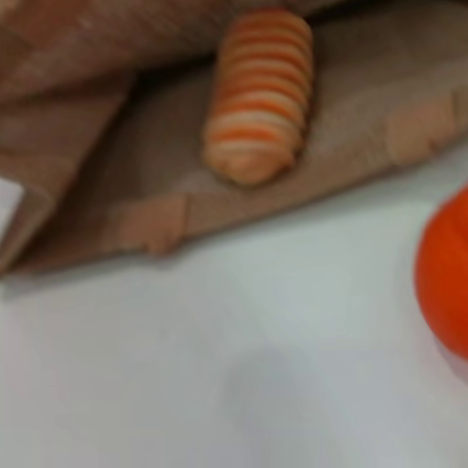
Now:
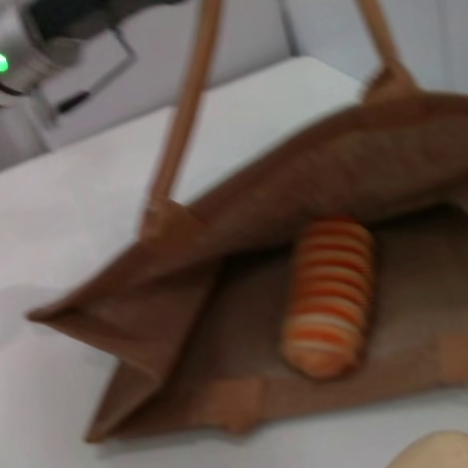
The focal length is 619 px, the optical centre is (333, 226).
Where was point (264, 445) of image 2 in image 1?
[195, 264]
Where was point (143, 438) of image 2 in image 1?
[53, 276]
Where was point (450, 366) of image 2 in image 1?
[400, 147]
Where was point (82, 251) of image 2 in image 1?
out of view
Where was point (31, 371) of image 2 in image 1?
out of view
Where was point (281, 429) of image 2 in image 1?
[214, 244]
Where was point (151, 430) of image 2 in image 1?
[59, 264]
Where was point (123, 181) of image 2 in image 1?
hidden
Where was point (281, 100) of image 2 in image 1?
out of view
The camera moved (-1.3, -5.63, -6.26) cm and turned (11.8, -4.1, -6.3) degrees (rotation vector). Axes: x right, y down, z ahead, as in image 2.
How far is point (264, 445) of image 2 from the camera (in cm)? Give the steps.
In image 1: (195, 264)
Lens distortion: small
Without the rotation = (195, 264) rotated by (-11.8, 4.1, 6.3) degrees = (227, 380)
Disparity in y = 380 - 445 = -65 px
Pixels from centre = 380 - 226 = 154 px
Depth = (focal length · move down - pixels from centre · move ahead) / disparity = (619 · (-5.63) - 154 · (-6.26)) / (-65) = (-3484.97 - (-964.04)) / (-65) = -2520.93 / (-65) = 38.8 cm
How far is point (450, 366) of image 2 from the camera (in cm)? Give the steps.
In image 1: (400, 147)
Lens distortion: small
Without the rotation = (400, 147) rotated by (-11.8, 4.1, 6.3) degrees = (446, 285)
Disparity in y = 285 - 366 = -81 px
Pixels from centre = 285 - 226 = 59 px
Depth = (focal length · move down - pixels from centre · move ahead) / disparity = (619 · (-5.63) - 59 · (-6.26)) / (-81) = (-3484.97 - (-369.34)) / (-81) = -3115.63 / (-81) = 38.5 cm
